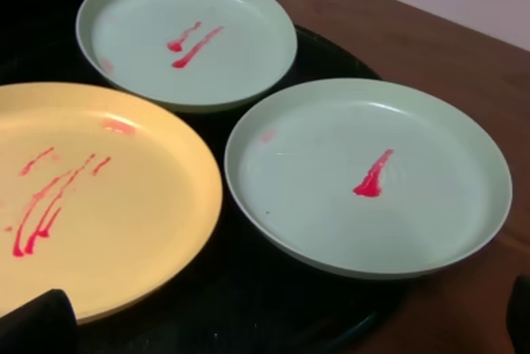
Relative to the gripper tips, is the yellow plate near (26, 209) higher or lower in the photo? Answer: higher
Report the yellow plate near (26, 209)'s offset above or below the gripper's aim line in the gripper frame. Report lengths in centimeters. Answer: down by 6.0 cm
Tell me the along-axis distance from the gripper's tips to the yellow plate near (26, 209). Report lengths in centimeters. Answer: 14.3 cm
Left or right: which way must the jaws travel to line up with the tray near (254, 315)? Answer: left
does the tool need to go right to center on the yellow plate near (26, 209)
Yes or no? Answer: no
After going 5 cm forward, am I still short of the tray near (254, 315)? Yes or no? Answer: yes
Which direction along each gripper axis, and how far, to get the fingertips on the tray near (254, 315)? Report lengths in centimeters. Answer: left by 1.4 cm, down by 10.5 cm, forward by 10.9 cm
